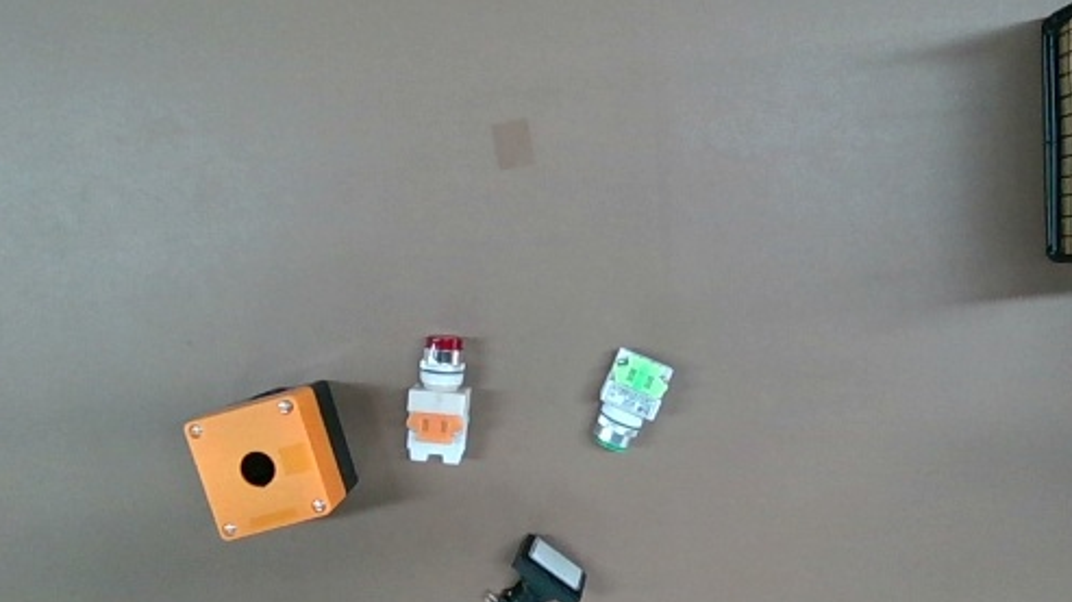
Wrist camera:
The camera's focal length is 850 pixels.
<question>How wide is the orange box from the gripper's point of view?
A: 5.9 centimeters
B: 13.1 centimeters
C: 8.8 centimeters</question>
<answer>C</answer>
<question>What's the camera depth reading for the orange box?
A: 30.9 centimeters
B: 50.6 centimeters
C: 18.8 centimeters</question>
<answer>B</answer>
